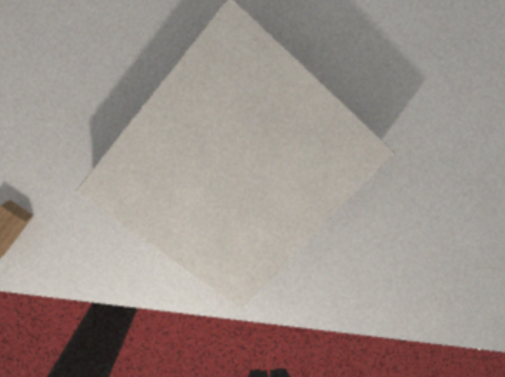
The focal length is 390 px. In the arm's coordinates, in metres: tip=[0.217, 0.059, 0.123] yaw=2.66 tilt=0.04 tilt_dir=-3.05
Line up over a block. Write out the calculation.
Block: at (2, 230)
Spot straight below the gripper: (253, 185)
Error right in the image: about -0.236 m
Error up in the image: about -0.040 m
Image right, in the arm's axes = (cos(yaw), sin(yaw)) = (cos(2.66), sin(2.66)) = (-0.886, 0.463)
Image up, in the arm's axes = (-sin(yaw), cos(yaw)) = (-0.463, -0.886)
Move = error right * image right + error up * image up = -0.236 * (-0.886, 0.463) + (-0.040) * (-0.463, -0.886) = (0.228, -0.074) m
Target = tip + move = (0.217, 0.059) + (0.228, -0.074) = (0.445, -0.015) m
Length of the move = sqrt(0.228^2 + (-0.074)^2) = 0.240 m
Already lined up (within 0.02 m)? 0.240 >= 0.02, so no
